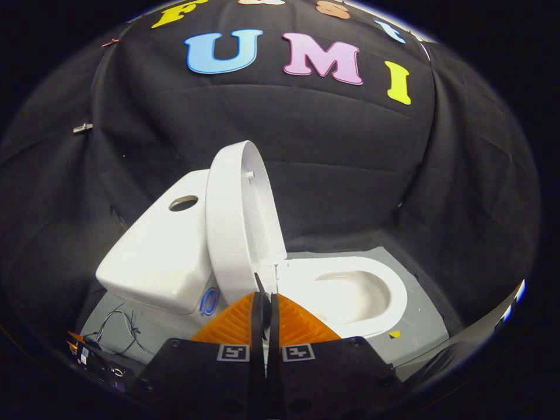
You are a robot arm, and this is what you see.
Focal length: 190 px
[request] What's the depth to the point at (398, 185) in mm? Just the number.
[reply] 965
[request] What depth does the camera see the point at (287, 135) at in mm? Just the number.
[reply] 749
[request] Depth check: which is nearer the camera, the point at (230, 98) or the point at (368, 206)?
[reply] point at (230, 98)
[request] Need to know the nearer one: the point at (171, 158) or the point at (317, 196).
[reply] point at (171, 158)
[request] Depth reading at the point at (154, 157) in mm? Just the number.
[reply] 741
